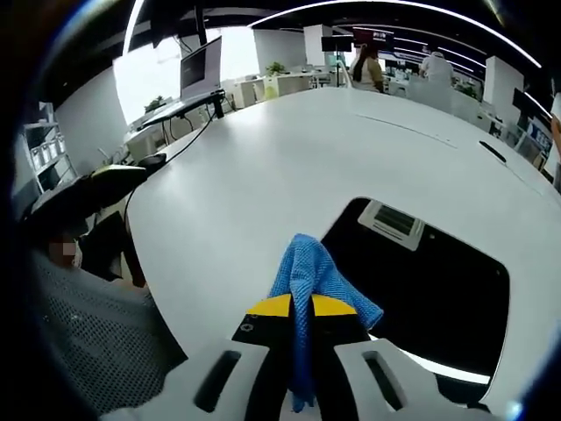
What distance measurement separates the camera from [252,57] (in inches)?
151.24

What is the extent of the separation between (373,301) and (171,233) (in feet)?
0.77

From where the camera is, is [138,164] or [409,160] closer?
[409,160]

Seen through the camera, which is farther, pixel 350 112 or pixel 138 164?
pixel 350 112

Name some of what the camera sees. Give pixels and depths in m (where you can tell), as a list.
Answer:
- grey mesh chair (79,333)
- blue cleaning cloth (308,263): 0.122 m
- monitor (202,66): 0.543 m
- mirror (429,289)

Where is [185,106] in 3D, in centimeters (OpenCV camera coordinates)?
(-38.3, -38.8, 51.1)

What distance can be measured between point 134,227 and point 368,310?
1.090 ft

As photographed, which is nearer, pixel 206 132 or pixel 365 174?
pixel 365 174

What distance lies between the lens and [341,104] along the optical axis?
22.26 inches

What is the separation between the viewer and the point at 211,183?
269 mm

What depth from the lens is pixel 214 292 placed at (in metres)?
0.14

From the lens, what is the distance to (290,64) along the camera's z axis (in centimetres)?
456.6

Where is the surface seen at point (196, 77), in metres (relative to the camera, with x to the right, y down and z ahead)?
(-0.424, -0.612, 0.588)

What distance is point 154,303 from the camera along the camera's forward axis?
0.14 metres

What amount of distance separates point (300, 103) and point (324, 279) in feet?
2.21

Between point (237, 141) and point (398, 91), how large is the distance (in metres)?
2.62

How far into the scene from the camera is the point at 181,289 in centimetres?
14.6

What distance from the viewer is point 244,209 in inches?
8.53
